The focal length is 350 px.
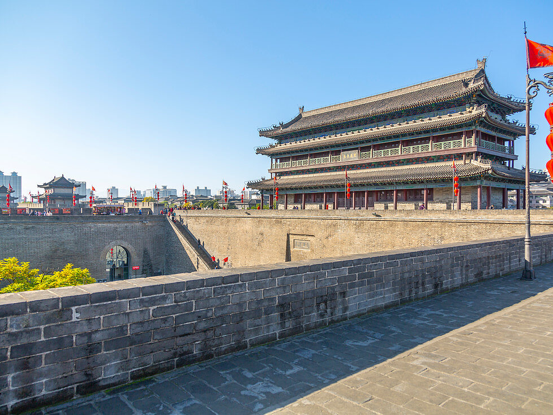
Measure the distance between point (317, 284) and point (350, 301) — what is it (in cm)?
81

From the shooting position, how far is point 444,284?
686 cm

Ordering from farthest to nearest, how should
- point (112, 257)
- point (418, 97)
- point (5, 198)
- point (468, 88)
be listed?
point (5, 198) > point (112, 257) > point (418, 97) > point (468, 88)

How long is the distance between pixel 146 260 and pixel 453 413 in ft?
108

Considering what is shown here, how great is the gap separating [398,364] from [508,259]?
279 inches

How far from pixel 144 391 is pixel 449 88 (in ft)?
93.3

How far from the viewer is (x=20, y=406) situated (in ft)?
9.31

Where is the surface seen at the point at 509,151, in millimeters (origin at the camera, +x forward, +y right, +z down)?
(25142, 17254, -4154)

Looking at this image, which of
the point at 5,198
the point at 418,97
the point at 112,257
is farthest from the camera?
the point at 5,198

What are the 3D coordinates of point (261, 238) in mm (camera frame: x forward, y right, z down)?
(28136, -1212, 2518)

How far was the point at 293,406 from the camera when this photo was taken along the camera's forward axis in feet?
9.61

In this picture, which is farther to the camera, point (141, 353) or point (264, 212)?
point (264, 212)

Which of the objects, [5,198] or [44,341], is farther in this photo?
[5,198]

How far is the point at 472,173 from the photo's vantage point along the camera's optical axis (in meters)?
20.6

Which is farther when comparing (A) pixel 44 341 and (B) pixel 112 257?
(B) pixel 112 257

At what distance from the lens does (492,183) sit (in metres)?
22.0

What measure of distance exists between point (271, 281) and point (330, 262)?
1.02m

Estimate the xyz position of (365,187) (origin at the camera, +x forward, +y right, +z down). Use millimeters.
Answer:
(27444, 7106, -1580)

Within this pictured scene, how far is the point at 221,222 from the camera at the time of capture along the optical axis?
104 ft

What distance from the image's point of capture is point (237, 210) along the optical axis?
1211 inches

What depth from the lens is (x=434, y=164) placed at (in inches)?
959

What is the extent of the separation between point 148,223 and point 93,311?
31.7 m

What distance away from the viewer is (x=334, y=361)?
3.84 m
